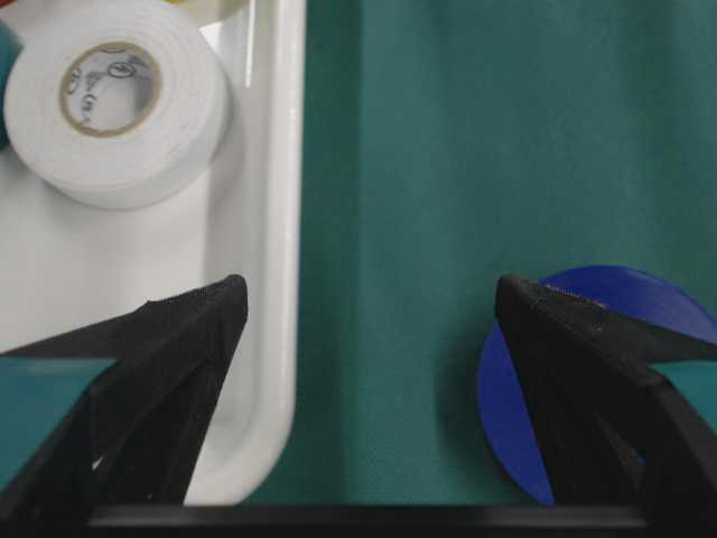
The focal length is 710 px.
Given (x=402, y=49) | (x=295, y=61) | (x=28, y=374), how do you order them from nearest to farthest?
(x=28, y=374) < (x=295, y=61) < (x=402, y=49)

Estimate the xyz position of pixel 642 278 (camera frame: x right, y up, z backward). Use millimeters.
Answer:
(89, -4, -215)

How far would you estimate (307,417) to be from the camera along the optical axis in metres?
0.23

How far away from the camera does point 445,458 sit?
22.4cm

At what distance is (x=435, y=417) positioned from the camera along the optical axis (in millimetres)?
228

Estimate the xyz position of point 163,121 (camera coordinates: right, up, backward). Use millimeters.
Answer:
(-63, 49, -244)

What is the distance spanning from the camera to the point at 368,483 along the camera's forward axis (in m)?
0.22

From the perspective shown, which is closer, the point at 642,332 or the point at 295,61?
the point at 642,332

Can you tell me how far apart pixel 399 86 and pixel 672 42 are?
9.9cm

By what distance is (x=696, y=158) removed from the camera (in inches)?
9.50

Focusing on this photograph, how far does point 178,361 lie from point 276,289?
0.08 meters

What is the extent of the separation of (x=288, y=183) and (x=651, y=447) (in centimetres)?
14.1

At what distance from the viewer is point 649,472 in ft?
0.30

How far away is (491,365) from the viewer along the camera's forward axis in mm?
213

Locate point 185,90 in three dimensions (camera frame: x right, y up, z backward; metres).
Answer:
(-0.056, 0.061, -0.248)

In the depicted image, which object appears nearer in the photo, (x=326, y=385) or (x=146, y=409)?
(x=146, y=409)

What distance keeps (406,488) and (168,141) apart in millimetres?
139

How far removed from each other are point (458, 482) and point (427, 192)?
0.10m

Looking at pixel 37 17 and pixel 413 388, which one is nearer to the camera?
pixel 413 388

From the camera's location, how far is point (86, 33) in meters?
0.26

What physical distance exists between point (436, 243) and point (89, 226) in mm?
126

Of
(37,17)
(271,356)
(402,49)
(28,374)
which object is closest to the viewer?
(28,374)

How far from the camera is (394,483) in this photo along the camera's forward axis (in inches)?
8.79
